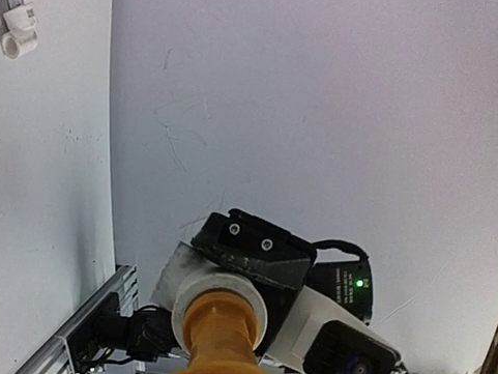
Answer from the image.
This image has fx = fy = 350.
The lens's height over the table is 293 mm.
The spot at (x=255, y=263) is 292 mm above the table.
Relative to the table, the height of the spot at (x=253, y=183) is 279 mm.
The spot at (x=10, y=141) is 0 mm above the table.
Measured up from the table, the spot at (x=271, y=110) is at 312 mm.
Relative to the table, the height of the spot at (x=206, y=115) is 187 mm.
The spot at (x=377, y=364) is 361 mm above the table.
